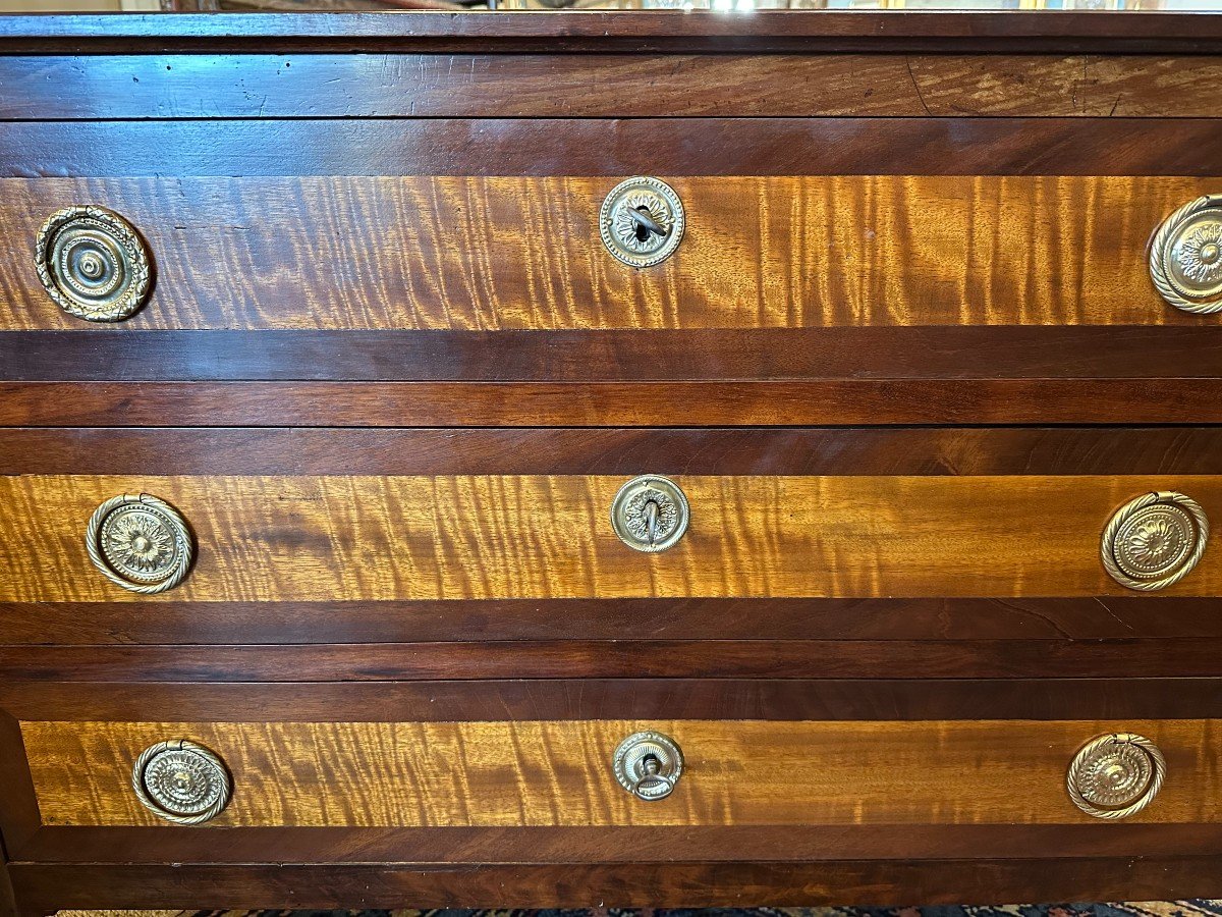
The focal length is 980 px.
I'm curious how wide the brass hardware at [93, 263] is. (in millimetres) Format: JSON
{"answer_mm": 72}
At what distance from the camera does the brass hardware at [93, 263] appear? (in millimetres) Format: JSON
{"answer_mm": 550}
